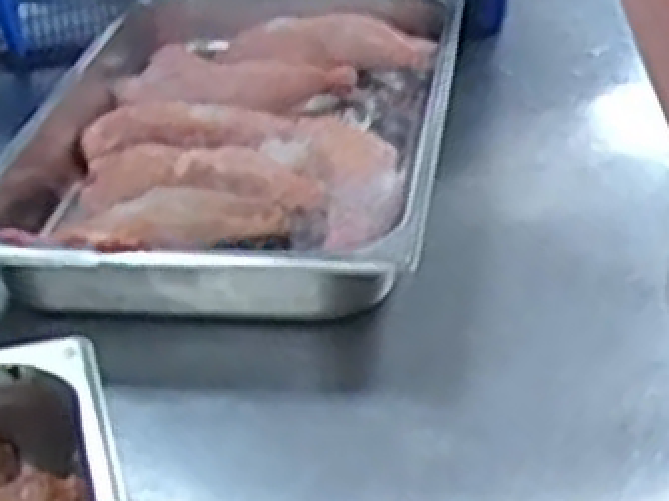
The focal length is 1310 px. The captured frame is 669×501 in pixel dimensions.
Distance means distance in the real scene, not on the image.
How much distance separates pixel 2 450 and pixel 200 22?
0.553m

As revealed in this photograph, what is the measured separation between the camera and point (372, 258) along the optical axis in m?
0.821

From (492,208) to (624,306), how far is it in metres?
0.163

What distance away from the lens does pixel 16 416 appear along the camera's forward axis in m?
0.738

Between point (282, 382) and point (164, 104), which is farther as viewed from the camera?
point (164, 104)

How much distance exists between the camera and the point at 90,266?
2.733 feet

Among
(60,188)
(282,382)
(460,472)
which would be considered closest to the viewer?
(460,472)

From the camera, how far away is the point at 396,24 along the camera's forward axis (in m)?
1.188

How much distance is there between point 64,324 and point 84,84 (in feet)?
0.880

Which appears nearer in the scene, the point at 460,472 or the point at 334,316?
the point at 460,472

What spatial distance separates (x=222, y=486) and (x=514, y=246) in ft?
1.074

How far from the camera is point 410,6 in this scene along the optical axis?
1190 millimetres

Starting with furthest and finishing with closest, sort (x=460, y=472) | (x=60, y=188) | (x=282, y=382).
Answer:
(x=60, y=188) → (x=282, y=382) → (x=460, y=472)

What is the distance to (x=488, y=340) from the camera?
84.5 centimetres

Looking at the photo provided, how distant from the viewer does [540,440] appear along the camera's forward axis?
2.470 feet

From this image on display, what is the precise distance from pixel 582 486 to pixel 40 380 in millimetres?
305

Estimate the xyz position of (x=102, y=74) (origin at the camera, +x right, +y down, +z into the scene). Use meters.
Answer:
(-0.193, -0.146, 1.096)

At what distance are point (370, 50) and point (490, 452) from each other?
0.516 meters

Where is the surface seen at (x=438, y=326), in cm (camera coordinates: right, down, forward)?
(6.9, 5.0, 86.2)

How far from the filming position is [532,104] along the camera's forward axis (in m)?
1.114

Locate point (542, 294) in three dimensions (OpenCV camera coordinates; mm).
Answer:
(142, 30, 895)

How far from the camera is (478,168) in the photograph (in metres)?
1.044

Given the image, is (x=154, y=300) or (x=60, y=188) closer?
(x=154, y=300)
